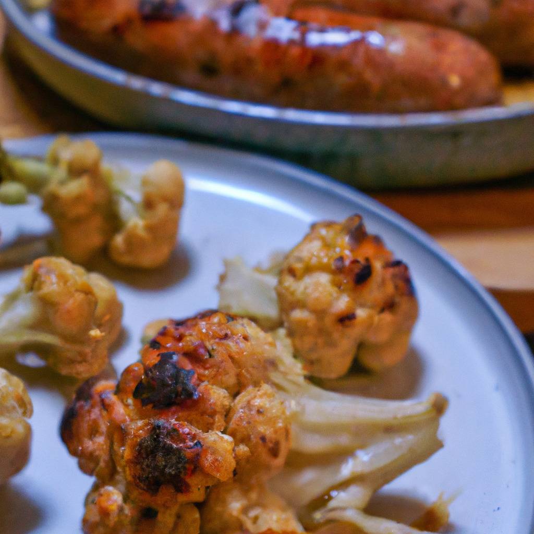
the roasted cauliflower floret at 102,203 long side:
5.1 centimeters
the roasted vegetable at 330,298 width estimate:
3.9 centimeters
farther of the roasted cauliflower floret at 102,203 and the roasted vegetable at 330,298:
the roasted cauliflower floret
